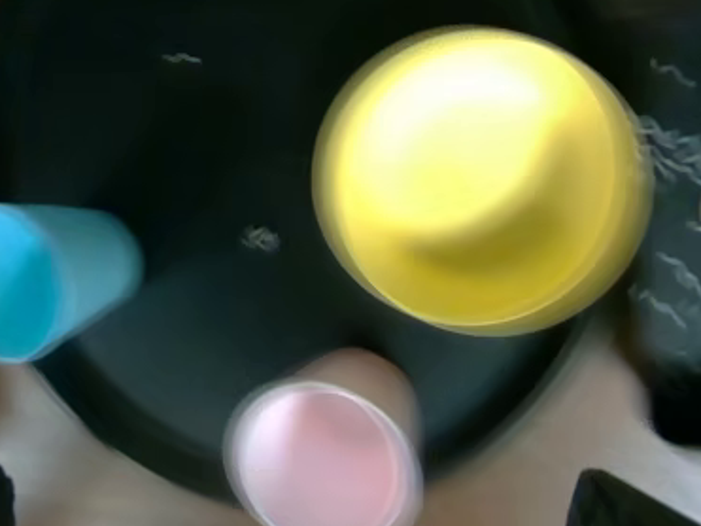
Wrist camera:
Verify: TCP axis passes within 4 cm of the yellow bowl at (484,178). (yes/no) No.
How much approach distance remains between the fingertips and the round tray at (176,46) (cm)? Around 27.9 cm to go.
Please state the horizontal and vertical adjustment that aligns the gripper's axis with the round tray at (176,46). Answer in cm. Shift 6.2 cm to the left and 4.5 cm up.
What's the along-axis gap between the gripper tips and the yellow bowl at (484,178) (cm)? 21.1 cm in the pointing direction.
